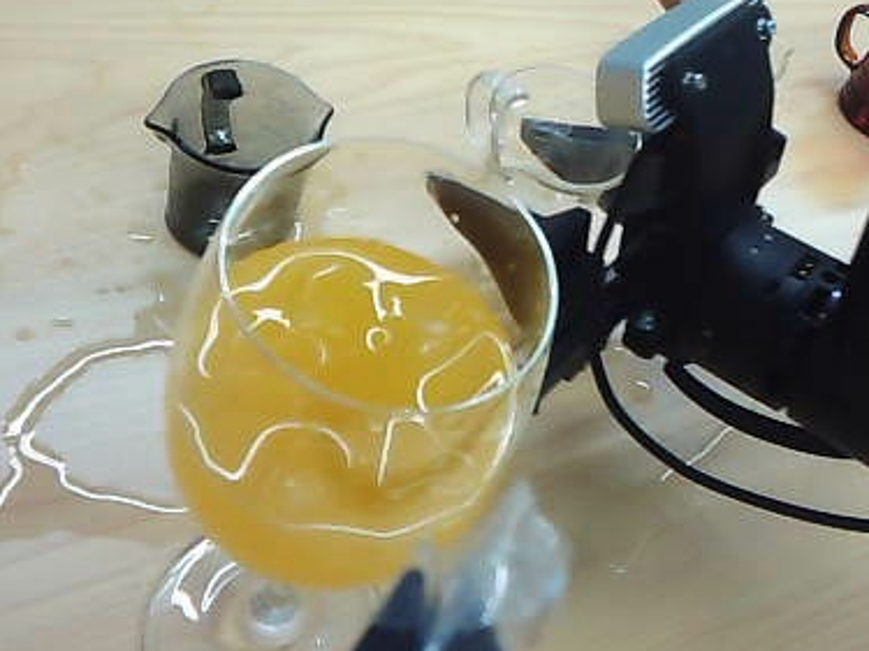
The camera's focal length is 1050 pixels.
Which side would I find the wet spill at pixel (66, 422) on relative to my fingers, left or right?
left
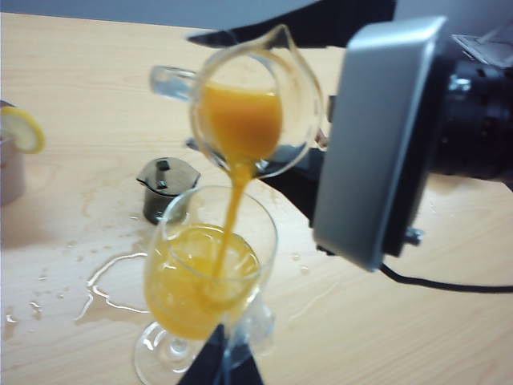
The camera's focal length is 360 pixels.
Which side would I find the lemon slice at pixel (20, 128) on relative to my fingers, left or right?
left
